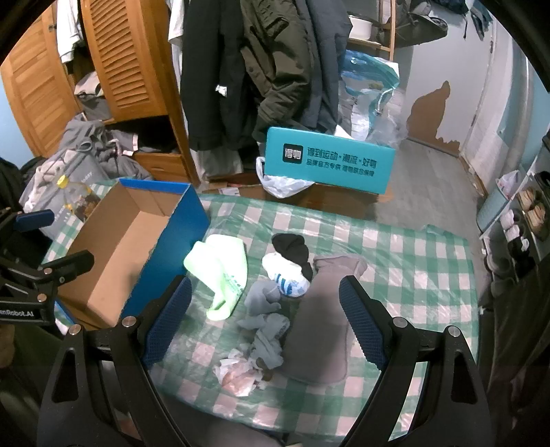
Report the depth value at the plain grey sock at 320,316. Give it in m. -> 0.276 m
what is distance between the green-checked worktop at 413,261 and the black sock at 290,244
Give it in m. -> 0.255 m
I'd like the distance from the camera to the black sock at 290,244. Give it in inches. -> 14.1 in
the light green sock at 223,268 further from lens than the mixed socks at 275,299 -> yes
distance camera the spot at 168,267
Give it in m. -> 0.305 m
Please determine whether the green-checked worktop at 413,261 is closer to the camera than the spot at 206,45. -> yes
